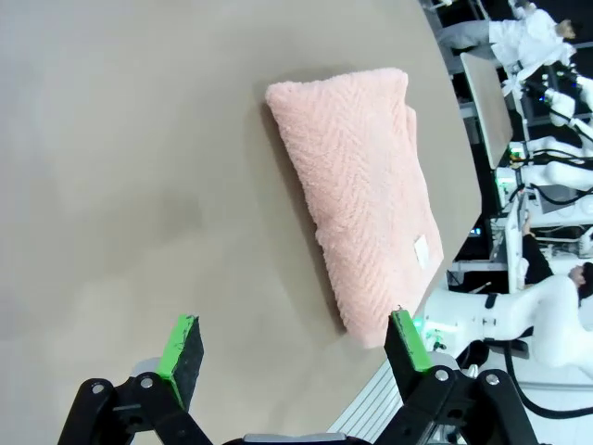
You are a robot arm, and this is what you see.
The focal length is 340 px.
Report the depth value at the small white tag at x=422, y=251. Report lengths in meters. Roughly 0.384 meters.
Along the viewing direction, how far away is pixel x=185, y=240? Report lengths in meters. Roughly 0.236 meters.
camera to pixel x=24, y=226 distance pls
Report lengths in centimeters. Roughly 15.6 centimeters.
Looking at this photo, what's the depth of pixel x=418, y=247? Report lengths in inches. Roughly 14.8 inches.
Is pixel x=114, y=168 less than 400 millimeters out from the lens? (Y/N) Y.
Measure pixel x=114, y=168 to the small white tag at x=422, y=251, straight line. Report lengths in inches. Roughly 13.2 inches.
